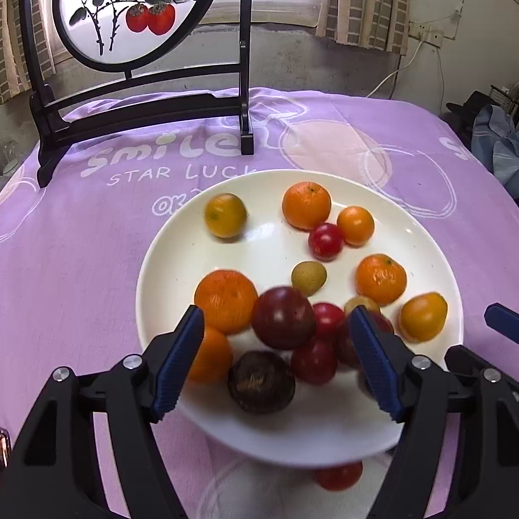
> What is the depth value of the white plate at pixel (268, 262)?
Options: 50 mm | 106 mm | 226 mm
226 mm
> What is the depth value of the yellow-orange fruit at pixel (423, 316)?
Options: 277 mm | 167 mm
167 mm
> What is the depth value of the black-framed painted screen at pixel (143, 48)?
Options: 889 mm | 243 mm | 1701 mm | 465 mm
243 mm
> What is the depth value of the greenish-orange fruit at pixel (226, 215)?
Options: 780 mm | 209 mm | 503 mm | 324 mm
209 mm
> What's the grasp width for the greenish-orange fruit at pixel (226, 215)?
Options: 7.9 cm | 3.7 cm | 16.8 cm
3.7 cm
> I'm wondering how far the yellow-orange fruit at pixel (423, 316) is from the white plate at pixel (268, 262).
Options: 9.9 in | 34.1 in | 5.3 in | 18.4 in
5.3 in
